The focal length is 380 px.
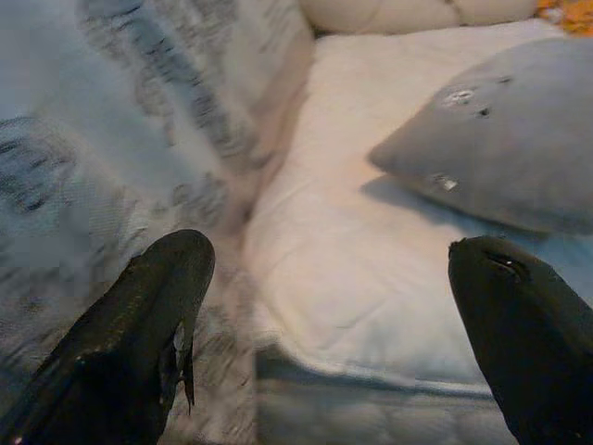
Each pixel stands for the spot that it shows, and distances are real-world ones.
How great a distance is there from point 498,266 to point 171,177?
294 mm

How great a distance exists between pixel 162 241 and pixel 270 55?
69.3cm

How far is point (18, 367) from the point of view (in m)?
0.197

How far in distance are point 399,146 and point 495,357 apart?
1.270 feet

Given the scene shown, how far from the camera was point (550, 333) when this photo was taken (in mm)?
64

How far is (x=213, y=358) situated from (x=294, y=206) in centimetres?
24.5

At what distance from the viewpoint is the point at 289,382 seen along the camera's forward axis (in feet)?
1.267

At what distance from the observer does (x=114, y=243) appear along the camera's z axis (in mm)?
222

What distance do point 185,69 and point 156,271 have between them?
0.328m

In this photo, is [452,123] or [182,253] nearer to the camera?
[182,253]

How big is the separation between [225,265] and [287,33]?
2.231ft

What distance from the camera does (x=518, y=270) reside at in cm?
7.6

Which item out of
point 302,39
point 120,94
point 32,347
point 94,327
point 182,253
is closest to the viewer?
point 94,327

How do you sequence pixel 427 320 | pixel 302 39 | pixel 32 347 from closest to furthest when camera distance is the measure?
pixel 32 347 < pixel 427 320 < pixel 302 39

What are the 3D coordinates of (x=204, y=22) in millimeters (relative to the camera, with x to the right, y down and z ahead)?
(-109, -230, 434)

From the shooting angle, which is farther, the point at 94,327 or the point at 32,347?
the point at 32,347

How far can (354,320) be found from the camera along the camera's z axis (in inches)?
14.37

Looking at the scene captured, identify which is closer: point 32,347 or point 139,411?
point 139,411

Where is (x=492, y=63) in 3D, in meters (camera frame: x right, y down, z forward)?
(0.233, -0.194, 0.458)

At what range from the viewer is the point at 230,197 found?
443 mm

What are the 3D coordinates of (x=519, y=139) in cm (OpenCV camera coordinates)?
(21.0, -8.0, 36.2)

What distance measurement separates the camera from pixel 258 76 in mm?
621

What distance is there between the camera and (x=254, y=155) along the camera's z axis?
1.800ft
